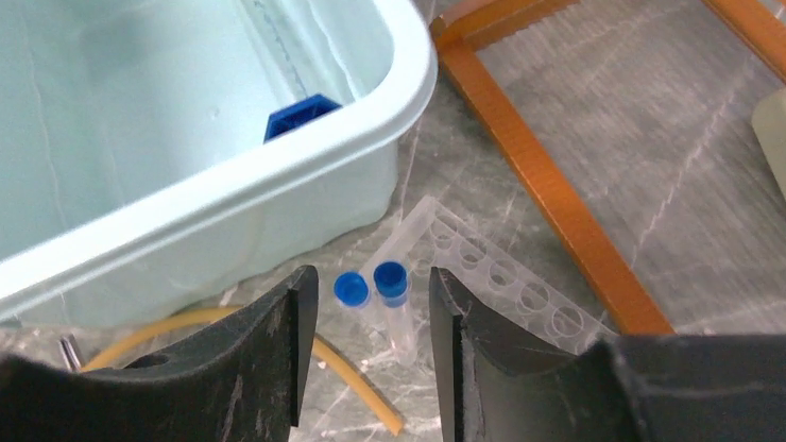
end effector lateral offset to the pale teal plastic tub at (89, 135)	left 19.8 cm
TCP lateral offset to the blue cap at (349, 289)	left 1.0 cm
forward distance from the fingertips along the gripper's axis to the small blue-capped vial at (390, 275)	1.9 cm
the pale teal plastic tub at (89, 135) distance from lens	30.8 cm
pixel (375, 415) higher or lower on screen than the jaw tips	lower
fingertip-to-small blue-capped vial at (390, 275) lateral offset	right 0.6 cm
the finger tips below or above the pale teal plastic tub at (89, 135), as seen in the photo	below
